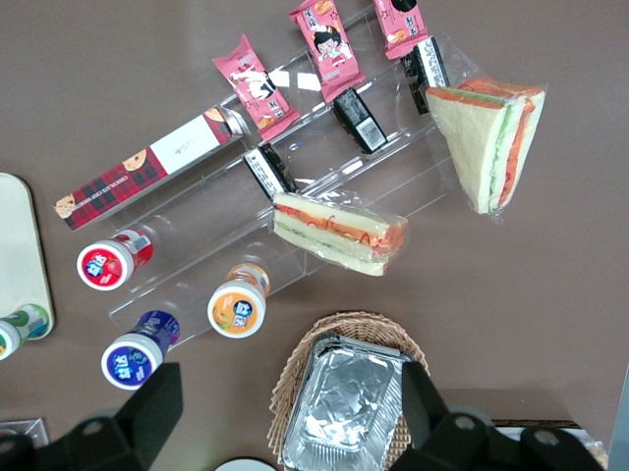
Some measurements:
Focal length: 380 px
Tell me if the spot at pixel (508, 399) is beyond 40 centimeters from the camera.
yes
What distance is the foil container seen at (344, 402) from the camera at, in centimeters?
Around 59.2 centimeters.
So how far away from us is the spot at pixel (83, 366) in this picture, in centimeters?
That's 62.6 centimeters.
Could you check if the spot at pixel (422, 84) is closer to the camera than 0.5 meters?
yes
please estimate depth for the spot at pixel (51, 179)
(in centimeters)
55.9 centimeters or so.
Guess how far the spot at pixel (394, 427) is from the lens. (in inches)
Around 23.4 inches.
